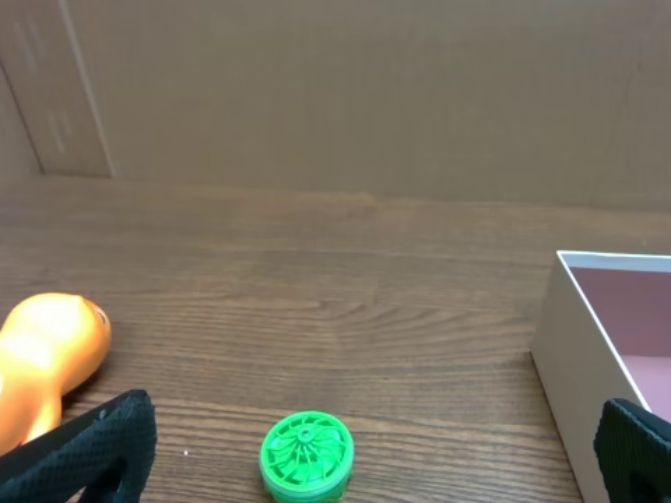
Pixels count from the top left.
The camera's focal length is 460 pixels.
Pixel (59, 419) lies at roughly 0.277 metres from the camera.
From the lens, pixel (583, 424) is about 0.238 metres away.
The distance between the lens and pixel (470, 408) is 0.296 metres.
Depth-wise, pixel (295, 189) exceeds pixel (396, 351) by 0.278 metres.
